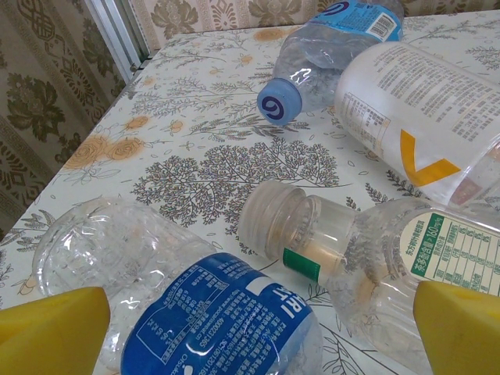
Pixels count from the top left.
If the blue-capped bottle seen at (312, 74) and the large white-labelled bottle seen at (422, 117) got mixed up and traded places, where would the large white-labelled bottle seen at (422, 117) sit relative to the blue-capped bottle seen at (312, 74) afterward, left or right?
left
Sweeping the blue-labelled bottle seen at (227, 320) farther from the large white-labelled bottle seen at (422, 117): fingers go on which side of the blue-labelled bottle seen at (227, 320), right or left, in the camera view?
right
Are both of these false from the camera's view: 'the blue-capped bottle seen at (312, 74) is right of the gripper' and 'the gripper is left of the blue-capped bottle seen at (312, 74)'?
no
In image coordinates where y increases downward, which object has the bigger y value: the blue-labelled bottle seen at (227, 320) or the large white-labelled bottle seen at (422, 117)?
the blue-labelled bottle
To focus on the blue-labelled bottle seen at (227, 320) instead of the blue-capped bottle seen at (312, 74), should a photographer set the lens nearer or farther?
nearer
